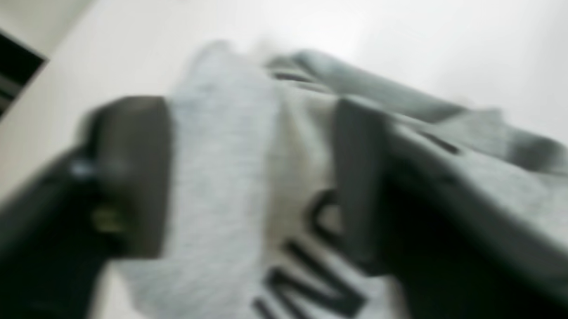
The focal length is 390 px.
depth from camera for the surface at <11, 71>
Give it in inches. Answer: 43 in
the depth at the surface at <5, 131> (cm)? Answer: 52 cm
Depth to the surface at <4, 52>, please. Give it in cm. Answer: 107 cm
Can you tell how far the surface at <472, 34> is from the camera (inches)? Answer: 9 in
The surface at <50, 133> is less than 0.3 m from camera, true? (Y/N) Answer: N
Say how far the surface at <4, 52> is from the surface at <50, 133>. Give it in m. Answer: 0.88 m
